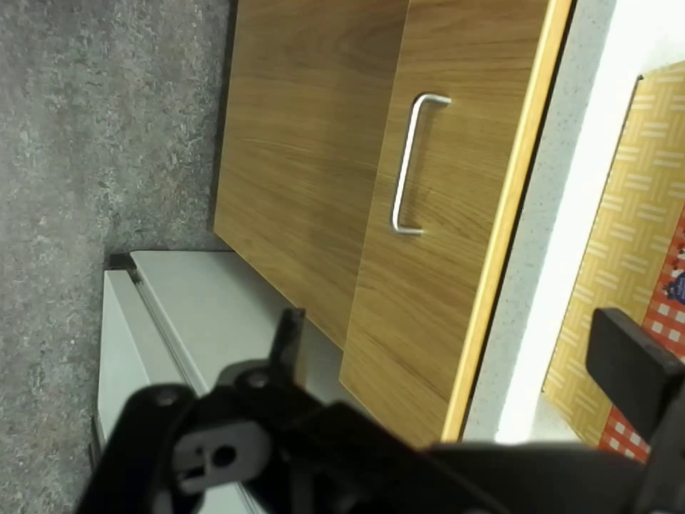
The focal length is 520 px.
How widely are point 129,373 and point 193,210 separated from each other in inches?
18.12

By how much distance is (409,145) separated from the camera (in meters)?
0.395

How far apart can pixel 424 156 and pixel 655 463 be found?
1.167 ft

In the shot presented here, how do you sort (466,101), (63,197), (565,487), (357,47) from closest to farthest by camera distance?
(565,487)
(466,101)
(357,47)
(63,197)

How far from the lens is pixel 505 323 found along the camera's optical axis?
1.186ft

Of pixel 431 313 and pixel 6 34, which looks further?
pixel 6 34

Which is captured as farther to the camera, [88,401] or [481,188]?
[88,401]

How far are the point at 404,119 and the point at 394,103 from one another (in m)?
0.023

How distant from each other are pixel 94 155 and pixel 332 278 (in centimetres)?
63.9

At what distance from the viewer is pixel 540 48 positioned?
12.82 inches

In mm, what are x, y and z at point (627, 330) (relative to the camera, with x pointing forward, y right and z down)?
(139, 76, 19)

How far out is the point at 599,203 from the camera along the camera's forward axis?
1.103ft

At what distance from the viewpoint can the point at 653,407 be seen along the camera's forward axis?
12.7 centimetres

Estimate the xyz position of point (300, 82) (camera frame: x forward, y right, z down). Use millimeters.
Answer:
(712, -58, -237)

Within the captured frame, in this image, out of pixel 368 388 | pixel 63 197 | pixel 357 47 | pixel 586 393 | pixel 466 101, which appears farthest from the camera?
pixel 63 197

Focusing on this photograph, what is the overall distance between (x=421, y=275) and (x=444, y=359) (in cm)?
6.9

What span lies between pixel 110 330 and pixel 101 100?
0.428 meters

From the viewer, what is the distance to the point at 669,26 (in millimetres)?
317

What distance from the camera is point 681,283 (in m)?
0.278

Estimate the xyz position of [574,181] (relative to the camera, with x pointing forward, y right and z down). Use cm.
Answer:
(32.4, 14.3, -4.7)

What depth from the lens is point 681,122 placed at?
0.937 feet

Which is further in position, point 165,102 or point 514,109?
point 165,102

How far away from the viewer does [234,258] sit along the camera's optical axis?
1113mm
